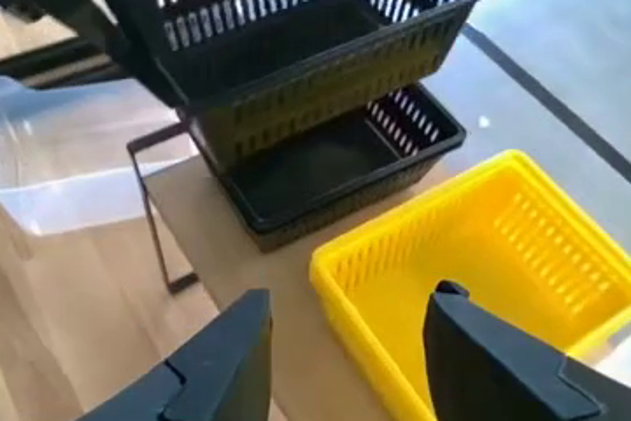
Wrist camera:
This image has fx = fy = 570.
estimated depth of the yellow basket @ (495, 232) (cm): 37
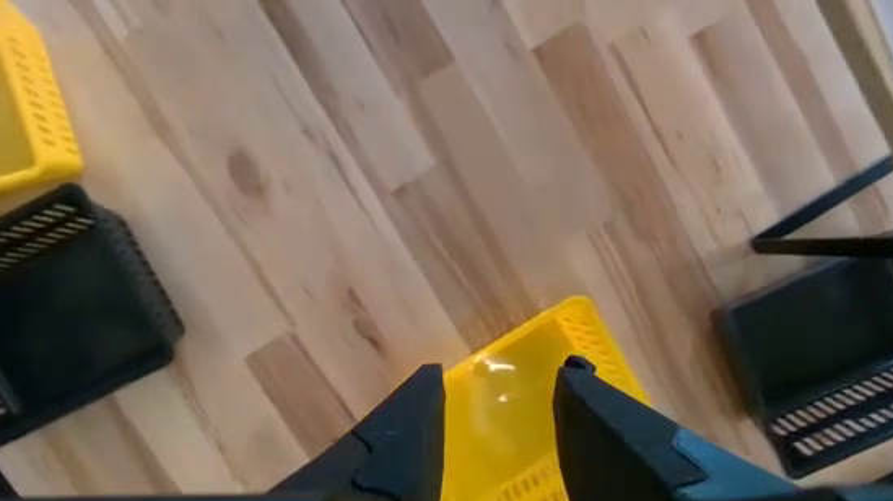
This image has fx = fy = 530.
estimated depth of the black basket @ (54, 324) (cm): 34
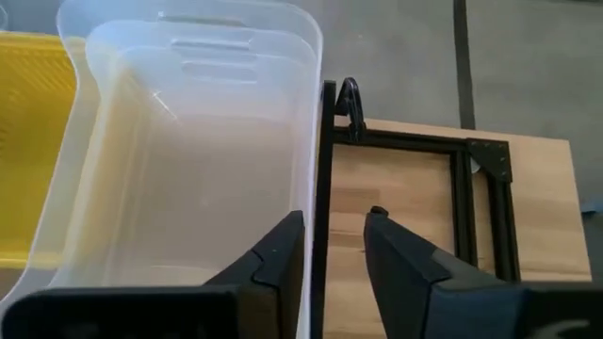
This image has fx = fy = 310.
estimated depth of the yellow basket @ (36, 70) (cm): 23
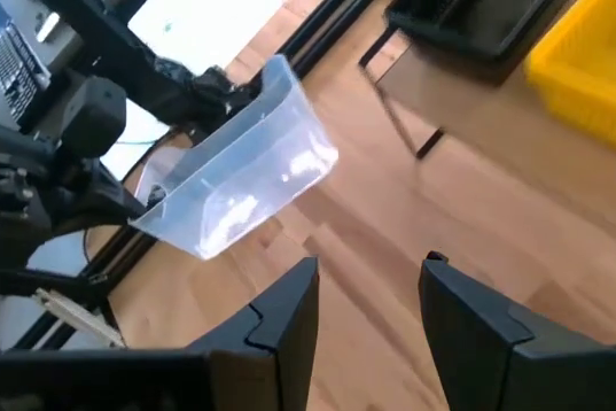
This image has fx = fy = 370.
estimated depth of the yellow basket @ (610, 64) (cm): 28
